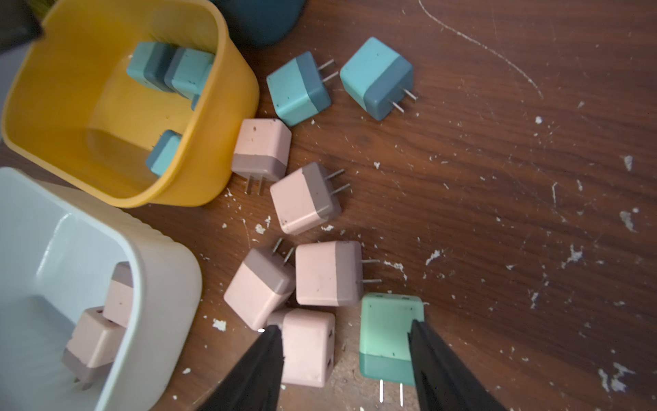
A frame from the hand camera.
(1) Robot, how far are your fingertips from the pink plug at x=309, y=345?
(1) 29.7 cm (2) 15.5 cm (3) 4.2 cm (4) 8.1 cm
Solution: (4)
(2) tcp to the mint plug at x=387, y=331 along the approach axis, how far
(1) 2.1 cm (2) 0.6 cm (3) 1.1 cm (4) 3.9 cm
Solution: (4)
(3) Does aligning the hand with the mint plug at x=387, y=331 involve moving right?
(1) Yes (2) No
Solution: (1)
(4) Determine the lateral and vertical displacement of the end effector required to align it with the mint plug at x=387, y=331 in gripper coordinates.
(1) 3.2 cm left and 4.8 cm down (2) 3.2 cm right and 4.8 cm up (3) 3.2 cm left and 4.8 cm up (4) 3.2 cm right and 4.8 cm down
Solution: (4)
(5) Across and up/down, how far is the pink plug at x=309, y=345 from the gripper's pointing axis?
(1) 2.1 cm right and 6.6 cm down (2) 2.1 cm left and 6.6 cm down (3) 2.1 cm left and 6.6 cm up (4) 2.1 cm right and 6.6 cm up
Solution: (2)
